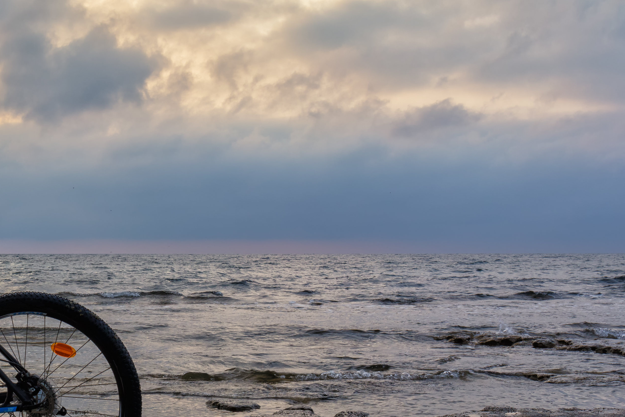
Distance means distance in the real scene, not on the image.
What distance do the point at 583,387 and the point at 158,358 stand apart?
4.56 m

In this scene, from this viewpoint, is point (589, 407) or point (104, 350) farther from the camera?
point (589, 407)

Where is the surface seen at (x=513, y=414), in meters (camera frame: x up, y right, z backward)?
(-1.61, 1.51, -6.37)

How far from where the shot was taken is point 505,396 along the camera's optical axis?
7.32 meters

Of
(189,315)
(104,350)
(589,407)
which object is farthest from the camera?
(189,315)

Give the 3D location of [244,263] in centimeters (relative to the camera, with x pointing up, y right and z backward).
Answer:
(-561, -687, -7953)

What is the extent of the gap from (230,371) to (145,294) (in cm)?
1613

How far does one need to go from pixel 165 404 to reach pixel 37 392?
2698 mm

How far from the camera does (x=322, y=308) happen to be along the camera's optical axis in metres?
20.0

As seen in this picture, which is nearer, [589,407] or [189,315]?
[589,407]

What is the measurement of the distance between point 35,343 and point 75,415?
704 millimetres

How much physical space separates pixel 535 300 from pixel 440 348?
43.6ft

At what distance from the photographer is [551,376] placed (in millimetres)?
8809

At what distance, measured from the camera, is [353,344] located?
11.9m

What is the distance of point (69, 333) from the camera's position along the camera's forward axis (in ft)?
12.6

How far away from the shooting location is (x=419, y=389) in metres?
7.61

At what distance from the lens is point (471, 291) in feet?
94.2

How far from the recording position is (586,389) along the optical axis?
793cm

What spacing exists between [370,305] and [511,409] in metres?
14.7

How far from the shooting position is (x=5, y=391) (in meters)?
3.70

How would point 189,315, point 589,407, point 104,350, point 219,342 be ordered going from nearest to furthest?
point 104,350, point 589,407, point 219,342, point 189,315

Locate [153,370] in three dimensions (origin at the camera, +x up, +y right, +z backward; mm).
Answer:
(-1749, -1699, -8247)
